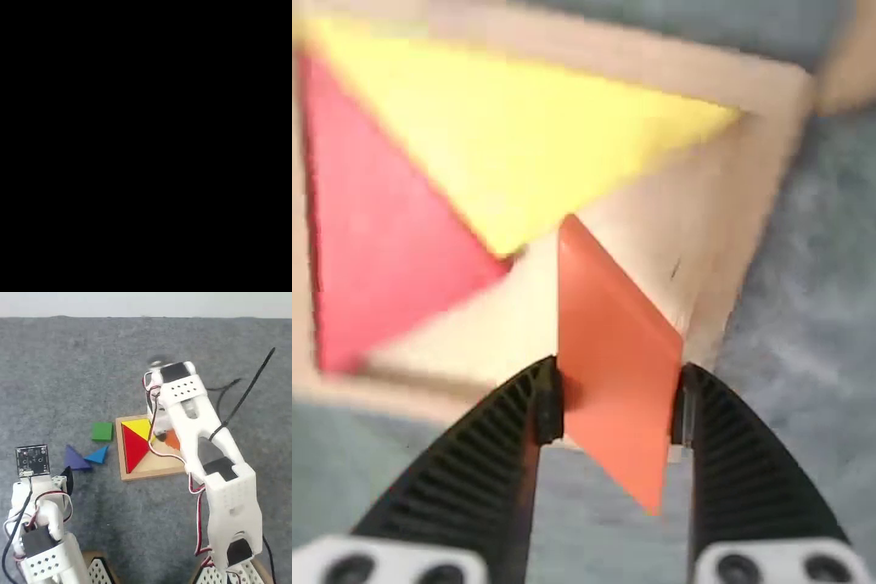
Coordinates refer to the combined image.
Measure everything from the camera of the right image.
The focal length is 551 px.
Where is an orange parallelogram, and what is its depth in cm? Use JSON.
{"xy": [613, 353], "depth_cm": 11.8}
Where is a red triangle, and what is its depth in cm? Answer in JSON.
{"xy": [380, 256], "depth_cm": 14.9}
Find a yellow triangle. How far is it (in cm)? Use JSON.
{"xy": [513, 159], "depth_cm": 13.5}
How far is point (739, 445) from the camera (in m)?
0.10
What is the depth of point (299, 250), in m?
0.15
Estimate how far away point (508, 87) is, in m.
0.13
